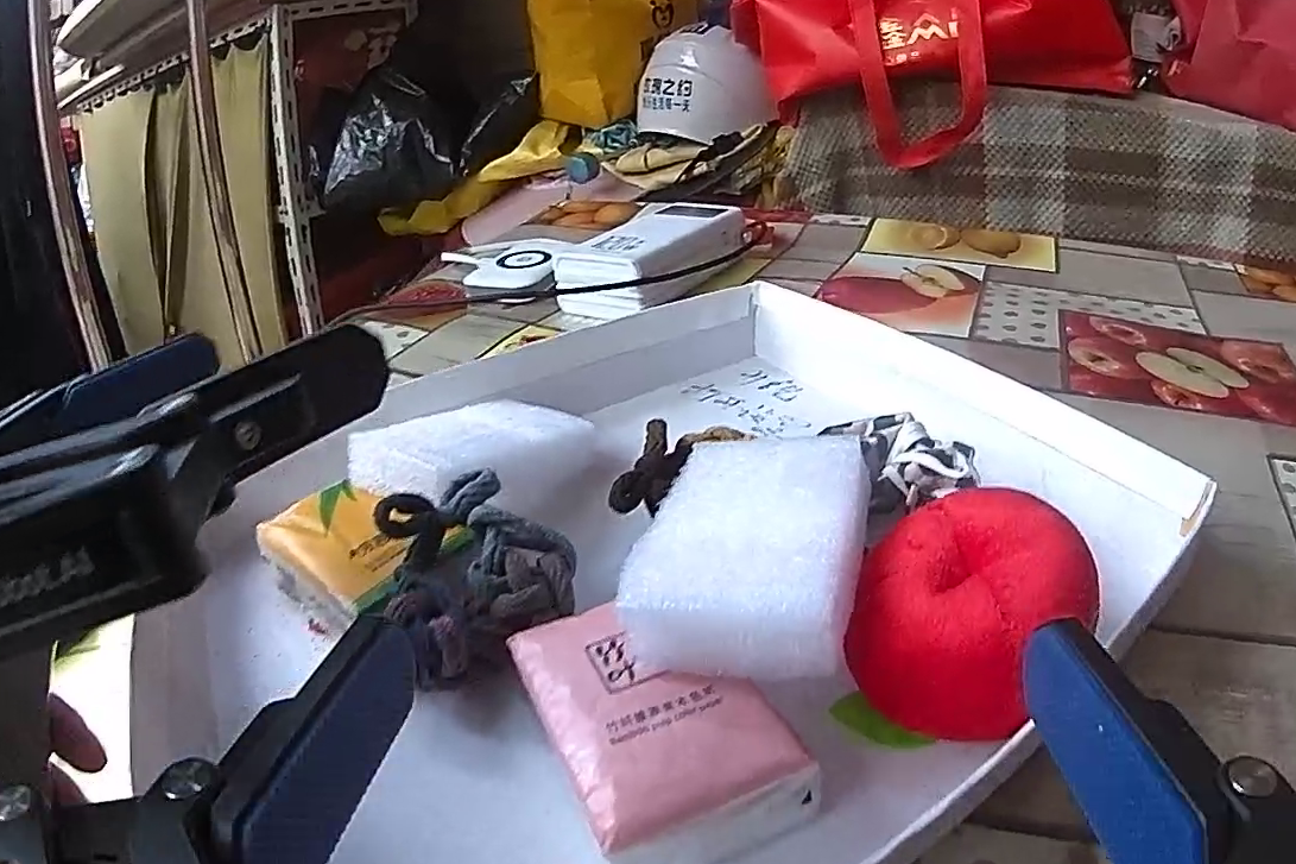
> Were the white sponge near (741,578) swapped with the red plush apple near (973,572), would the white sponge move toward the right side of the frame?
Yes
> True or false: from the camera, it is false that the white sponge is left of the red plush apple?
False
